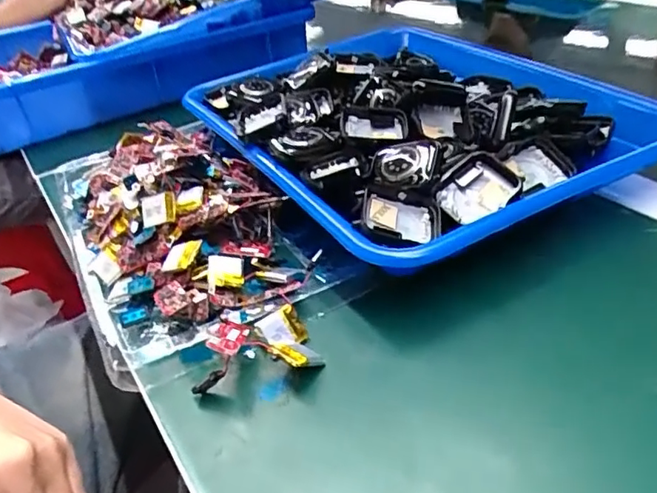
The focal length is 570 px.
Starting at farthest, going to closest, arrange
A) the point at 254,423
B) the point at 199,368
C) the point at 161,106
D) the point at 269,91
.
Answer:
the point at 161,106, the point at 269,91, the point at 254,423, the point at 199,368

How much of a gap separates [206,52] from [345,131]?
0.938ft

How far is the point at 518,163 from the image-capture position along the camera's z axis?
1.109ft

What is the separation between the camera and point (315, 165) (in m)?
0.362

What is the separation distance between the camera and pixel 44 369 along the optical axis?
514 mm

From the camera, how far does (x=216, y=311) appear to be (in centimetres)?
30.2

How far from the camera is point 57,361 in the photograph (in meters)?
0.522

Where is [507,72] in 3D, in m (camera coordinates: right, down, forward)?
(0.165, -0.160, 0.526)

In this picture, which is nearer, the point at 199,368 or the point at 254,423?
the point at 199,368

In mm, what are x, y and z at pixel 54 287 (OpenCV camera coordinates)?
(-575, 86, 1199)

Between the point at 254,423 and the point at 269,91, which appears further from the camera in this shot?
the point at 269,91

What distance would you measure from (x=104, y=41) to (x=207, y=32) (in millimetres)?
106

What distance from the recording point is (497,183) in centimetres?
32.1

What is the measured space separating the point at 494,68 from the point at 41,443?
0.473 m

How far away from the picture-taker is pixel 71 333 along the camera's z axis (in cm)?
54.6

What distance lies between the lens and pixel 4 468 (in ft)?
0.909

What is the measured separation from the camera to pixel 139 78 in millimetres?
582

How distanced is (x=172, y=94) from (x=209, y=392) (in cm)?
39.0

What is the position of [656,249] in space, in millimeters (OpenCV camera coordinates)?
(180, 2, 314)

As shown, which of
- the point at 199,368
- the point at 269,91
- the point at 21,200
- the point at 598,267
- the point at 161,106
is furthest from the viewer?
the point at 21,200

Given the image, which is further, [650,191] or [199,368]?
[650,191]

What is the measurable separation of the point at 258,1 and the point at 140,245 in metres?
0.386

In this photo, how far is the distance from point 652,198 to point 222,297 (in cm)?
27.9
